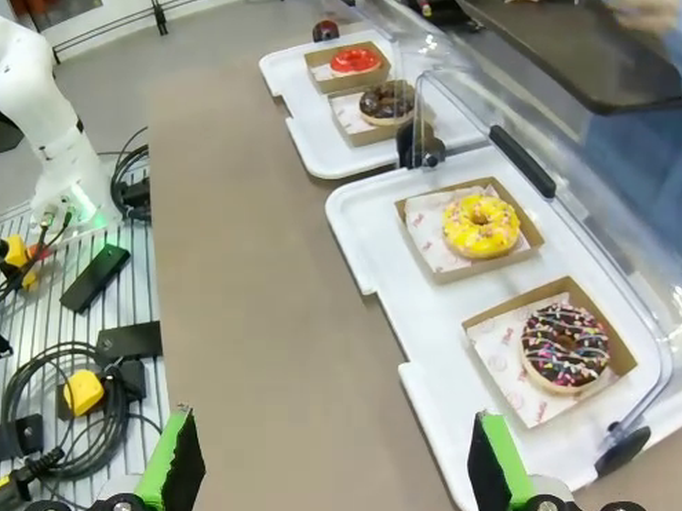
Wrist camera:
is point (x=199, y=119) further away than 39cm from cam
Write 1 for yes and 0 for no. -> 1
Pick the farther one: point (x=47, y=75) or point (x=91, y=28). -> My answer is point (x=91, y=28).
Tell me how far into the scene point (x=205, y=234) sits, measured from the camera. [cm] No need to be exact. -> The depth is 68cm.
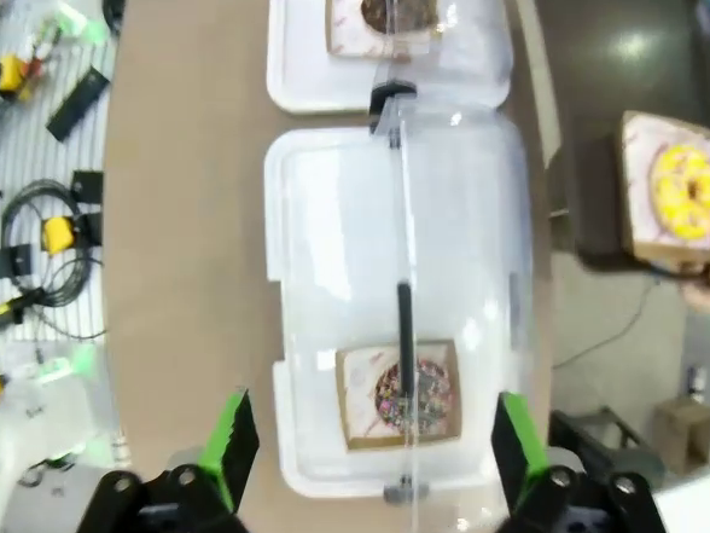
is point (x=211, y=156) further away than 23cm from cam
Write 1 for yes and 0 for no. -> 1
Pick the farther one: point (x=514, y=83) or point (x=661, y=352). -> My answer is point (x=661, y=352).
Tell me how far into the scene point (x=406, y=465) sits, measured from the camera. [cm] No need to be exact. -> The depth is 51cm.
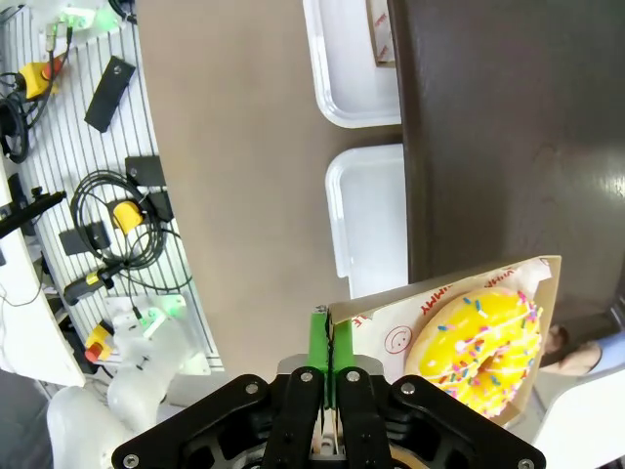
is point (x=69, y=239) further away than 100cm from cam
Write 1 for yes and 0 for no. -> 0
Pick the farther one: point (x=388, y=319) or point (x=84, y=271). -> My answer is point (x=84, y=271).
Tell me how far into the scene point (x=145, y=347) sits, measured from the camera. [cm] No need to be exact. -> The depth is 67cm.
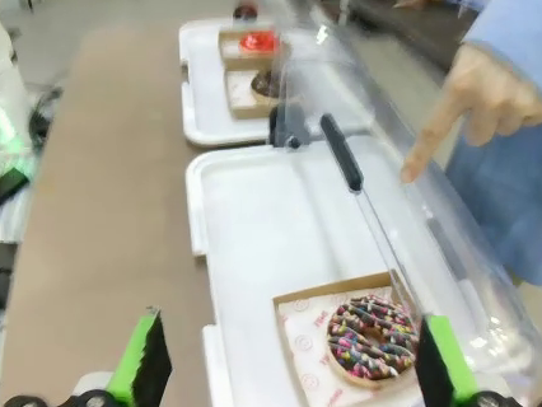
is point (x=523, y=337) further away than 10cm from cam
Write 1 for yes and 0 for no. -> 1
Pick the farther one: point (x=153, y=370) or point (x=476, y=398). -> My answer is point (x=153, y=370).
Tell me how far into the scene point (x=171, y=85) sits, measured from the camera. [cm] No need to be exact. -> The depth is 84cm.
